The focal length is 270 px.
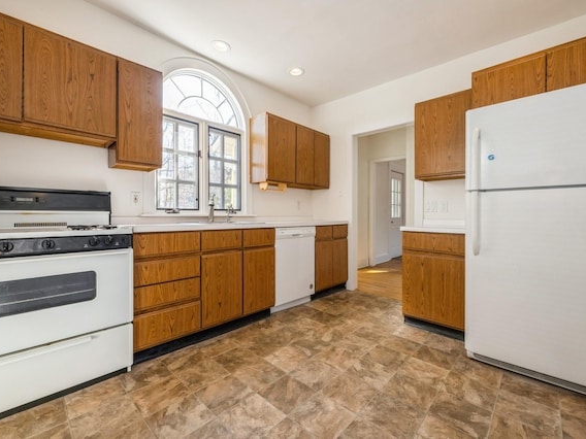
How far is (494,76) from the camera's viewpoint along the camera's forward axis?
1.98 m

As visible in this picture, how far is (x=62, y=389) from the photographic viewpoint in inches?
61.6

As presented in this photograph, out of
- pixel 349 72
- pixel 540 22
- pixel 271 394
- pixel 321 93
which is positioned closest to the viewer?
pixel 271 394

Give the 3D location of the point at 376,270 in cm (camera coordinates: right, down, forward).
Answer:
(151, 92, 493)

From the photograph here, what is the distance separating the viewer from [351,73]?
10.3 feet

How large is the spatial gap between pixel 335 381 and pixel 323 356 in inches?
12.1

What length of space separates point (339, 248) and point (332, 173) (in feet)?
3.62

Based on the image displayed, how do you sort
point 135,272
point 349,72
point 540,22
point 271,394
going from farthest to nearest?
point 349,72 → point 540,22 → point 135,272 → point 271,394

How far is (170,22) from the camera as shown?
91.1 inches

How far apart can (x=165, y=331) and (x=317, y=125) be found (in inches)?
131

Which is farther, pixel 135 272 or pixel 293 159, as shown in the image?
pixel 293 159

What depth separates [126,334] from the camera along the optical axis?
180 centimetres

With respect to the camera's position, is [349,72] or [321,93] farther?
[321,93]

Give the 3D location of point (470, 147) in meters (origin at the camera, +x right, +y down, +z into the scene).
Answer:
(1.25, -0.50, 1.89)

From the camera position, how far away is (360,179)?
5123 millimetres

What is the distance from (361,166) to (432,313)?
10.9 feet

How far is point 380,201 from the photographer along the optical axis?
18.6 feet

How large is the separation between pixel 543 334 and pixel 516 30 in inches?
97.5

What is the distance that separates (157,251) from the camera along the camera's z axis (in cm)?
197

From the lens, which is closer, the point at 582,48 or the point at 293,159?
the point at 582,48

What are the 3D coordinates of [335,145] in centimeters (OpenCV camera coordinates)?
(62, -105, 390)

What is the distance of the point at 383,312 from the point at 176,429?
2144 mm

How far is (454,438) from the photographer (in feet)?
4.11
